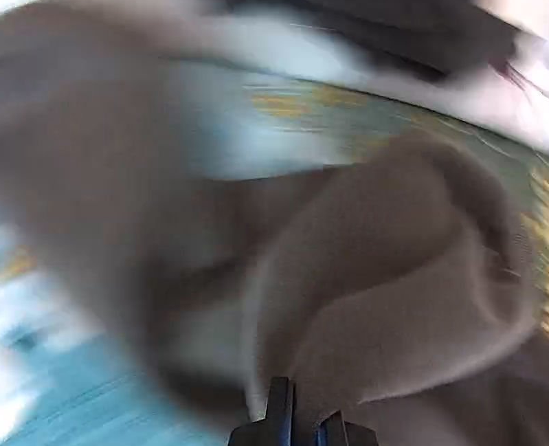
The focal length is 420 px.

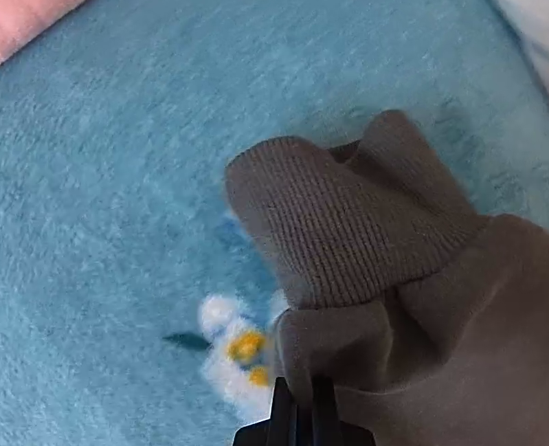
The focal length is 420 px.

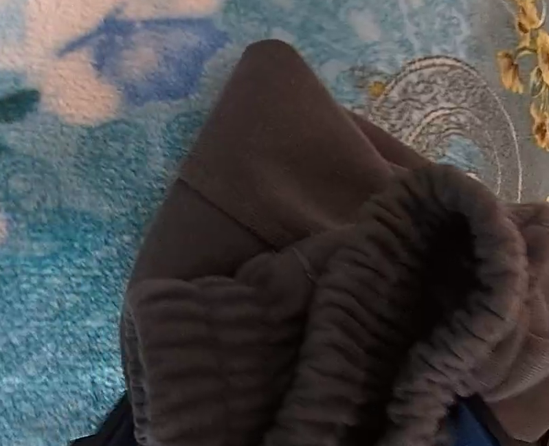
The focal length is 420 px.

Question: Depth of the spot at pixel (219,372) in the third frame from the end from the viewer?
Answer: About 170 millimetres from the camera.

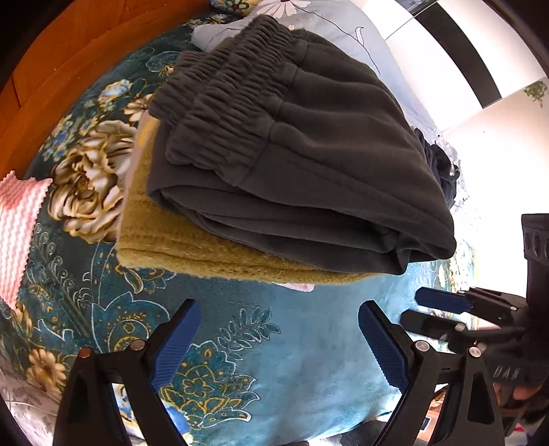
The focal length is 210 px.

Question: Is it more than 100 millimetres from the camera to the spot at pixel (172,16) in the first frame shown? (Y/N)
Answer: Y.

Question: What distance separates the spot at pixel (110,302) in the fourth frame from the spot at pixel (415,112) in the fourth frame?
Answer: About 1386 millimetres.

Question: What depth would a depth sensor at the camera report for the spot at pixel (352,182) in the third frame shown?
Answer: Estimated at 136 millimetres.

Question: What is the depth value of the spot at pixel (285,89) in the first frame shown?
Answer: It's about 249 millimetres away.

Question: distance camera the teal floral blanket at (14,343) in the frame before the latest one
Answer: About 109 millimetres from the camera.

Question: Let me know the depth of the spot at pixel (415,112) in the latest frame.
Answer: Roughly 818 millimetres from the viewpoint.

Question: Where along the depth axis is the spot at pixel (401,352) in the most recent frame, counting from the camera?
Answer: I'd say 66 millimetres.

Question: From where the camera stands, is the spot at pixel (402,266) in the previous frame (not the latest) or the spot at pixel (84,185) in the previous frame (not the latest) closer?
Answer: The spot at pixel (402,266) in the previous frame (not the latest) sits closer.

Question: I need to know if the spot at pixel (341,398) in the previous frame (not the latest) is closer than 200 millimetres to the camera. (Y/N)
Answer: Y.

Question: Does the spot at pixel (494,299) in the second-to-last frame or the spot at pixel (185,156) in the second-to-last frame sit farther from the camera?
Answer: That would be the spot at pixel (185,156) in the second-to-last frame.

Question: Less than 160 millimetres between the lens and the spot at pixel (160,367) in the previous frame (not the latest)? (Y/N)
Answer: Y.

